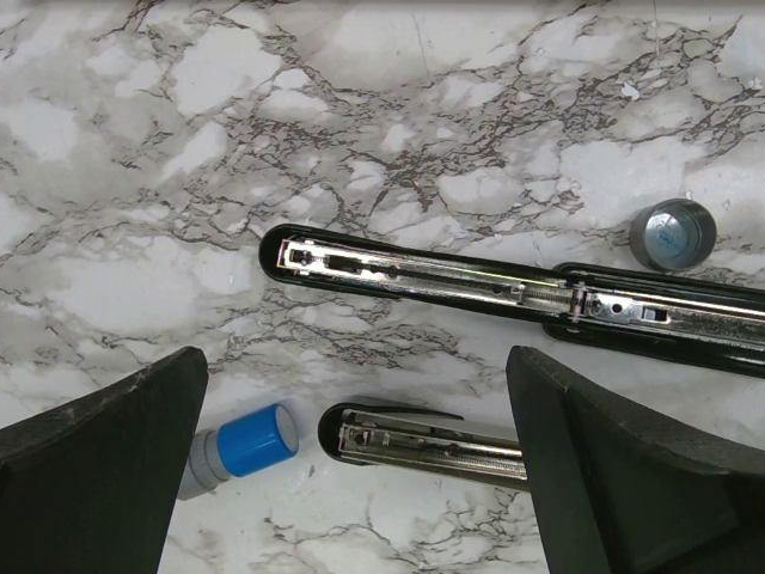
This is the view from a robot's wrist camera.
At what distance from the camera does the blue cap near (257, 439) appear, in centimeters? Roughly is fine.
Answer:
24 centimeters.
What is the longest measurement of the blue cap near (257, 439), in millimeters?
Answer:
37 millimeters.
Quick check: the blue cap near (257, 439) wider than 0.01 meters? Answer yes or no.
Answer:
Yes.
